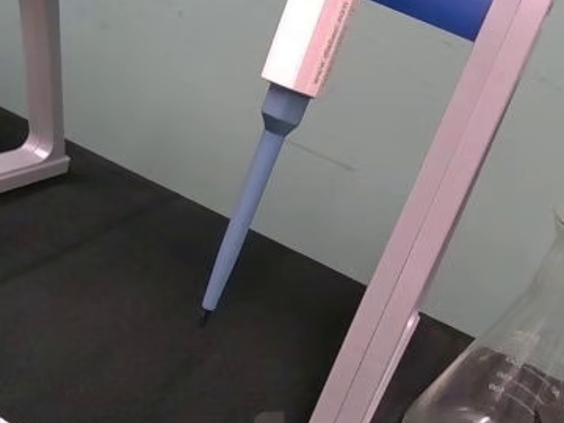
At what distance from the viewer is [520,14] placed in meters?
0.224

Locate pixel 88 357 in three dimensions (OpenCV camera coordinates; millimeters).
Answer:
(-96, 74, 326)

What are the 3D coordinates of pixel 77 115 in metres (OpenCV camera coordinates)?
(-0.272, -0.130, 0.881)

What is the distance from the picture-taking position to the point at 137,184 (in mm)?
495

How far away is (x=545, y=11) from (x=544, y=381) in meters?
0.152

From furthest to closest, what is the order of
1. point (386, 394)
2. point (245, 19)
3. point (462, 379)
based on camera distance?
point (245, 19)
point (386, 394)
point (462, 379)

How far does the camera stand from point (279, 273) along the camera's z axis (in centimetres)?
43.6

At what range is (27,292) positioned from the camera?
35.7 centimetres

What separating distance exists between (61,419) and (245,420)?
8.3 cm

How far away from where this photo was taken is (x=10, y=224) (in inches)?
16.02

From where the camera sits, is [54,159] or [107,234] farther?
[54,159]

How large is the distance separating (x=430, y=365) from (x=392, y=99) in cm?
36.1

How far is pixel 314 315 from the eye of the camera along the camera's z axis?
0.403 m

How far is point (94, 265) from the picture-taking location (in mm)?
393

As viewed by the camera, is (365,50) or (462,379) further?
(365,50)

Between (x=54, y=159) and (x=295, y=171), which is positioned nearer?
(x=54, y=159)

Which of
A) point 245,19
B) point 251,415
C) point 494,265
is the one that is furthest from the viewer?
point 245,19

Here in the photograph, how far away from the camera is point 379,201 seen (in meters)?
0.712

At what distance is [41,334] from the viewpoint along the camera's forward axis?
0.333 metres

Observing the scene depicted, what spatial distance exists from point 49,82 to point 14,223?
0.095 meters

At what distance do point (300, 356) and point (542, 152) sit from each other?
1.223 ft

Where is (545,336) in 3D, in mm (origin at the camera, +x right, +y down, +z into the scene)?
(113, 54, 252)

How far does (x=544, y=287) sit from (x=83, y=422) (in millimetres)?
214
